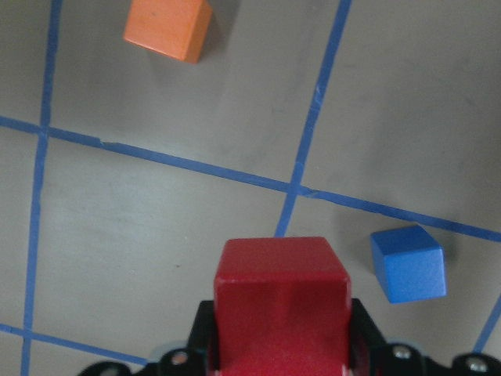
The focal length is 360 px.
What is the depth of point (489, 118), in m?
0.321
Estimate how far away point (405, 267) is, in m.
0.308
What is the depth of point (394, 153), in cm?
33.4
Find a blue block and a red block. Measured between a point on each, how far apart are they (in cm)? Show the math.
Blue block: at (408, 256), depth ~ 30.6 cm
Red block: at (282, 301), depth ~ 13.2 cm
Gap across the image ~ 12.1 cm
Depth gap = 30.6 - 13.2 = 17.4 cm
Straight-line distance = sqrt(gap across the image**2 + depth gap**2) = sqrt(12.1**2 + 17.4**2) = 21.2 cm
